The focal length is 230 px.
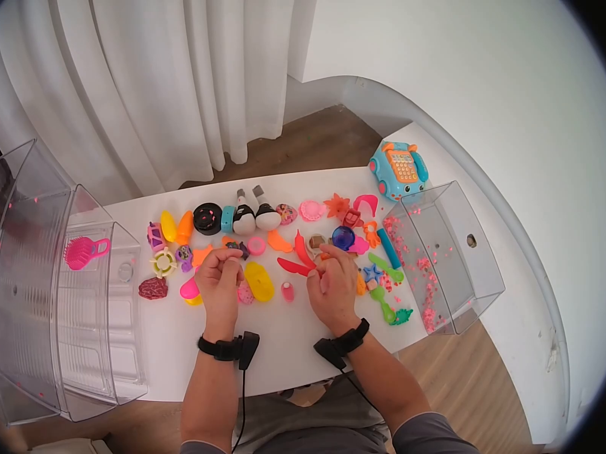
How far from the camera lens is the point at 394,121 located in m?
1.493

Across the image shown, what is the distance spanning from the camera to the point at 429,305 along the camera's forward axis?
47.6 centimetres

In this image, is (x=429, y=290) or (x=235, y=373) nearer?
(x=235, y=373)

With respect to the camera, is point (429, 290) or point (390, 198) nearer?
point (429, 290)

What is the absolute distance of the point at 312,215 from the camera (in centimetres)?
52.5

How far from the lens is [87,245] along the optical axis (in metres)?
0.266

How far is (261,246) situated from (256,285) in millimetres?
81

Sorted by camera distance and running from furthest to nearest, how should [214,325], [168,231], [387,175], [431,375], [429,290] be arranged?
[431,375] > [387,175] > [429,290] > [168,231] > [214,325]

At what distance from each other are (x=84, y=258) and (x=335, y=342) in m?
0.476

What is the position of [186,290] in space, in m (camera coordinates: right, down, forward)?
(-0.224, 0.125, 0.402)

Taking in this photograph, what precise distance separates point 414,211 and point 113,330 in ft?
2.558

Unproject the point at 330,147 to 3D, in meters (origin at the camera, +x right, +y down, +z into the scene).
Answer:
(0.194, -0.535, 1.501)

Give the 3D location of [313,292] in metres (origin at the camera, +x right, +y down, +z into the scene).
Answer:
(0.019, 0.112, 0.388)

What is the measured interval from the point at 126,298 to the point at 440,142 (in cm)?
165.3

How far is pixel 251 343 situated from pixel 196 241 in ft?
0.787

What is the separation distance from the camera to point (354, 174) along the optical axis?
24.13 inches

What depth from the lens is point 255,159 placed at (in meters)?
1.326

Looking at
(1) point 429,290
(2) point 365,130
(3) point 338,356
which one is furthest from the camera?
(2) point 365,130

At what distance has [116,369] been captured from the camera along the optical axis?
29.3 cm

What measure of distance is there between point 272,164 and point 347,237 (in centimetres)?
95.3

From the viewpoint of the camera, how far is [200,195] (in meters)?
0.497

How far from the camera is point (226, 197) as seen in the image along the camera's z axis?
49.8cm

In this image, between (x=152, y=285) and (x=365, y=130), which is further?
(x=365, y=130)
